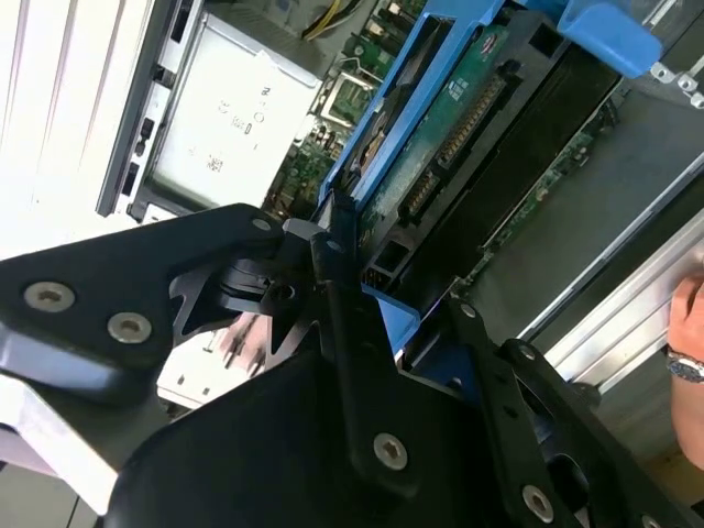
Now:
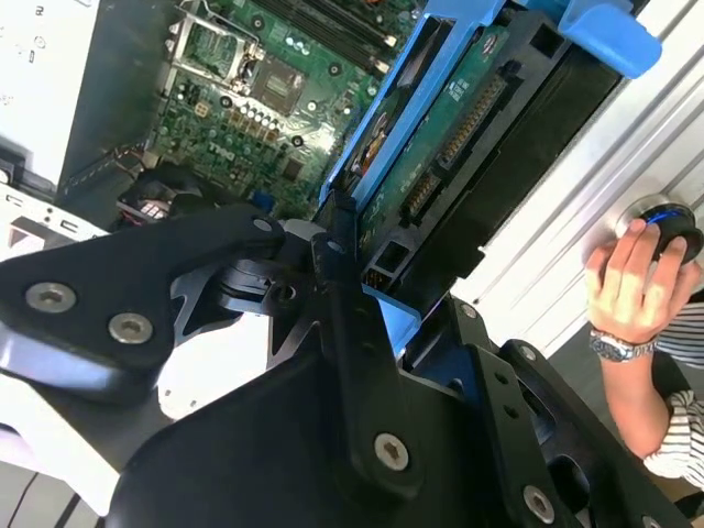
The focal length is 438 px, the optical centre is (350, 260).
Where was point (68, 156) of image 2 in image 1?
hidden
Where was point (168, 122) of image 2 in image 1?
[300, 164]
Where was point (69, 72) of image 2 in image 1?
[280, 141]
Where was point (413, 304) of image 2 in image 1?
moved
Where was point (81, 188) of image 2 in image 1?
hidden
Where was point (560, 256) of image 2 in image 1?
[647, 285]
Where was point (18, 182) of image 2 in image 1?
hidden
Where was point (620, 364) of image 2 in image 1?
[697, 384]
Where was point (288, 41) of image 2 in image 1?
hidden
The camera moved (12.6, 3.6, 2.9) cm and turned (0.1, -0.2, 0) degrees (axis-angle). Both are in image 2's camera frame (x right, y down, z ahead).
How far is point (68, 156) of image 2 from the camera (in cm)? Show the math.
In image 1: hidden, so can't triangulate
Depth by eye ≈ 29.6 cm
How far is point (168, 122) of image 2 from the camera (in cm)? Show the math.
In image 1: (300, 164)
Lens distortion: small
Corrected for the turn = (300, 164) rotated by (-0.1, 0.2, 0) degrees = (302, 165)
Shift in x = 302 - 168 = 134 px
Pixels from centre = 302 - 350 = -48 px
Depth = (focal length * move right - pixels from centre * move ahead) / shift = (438 * 12.6 - (-48) * 2.9) / 134 = (5518.8 - (-139.2)) / 134 = 5658 / 134 = 42.2 cm
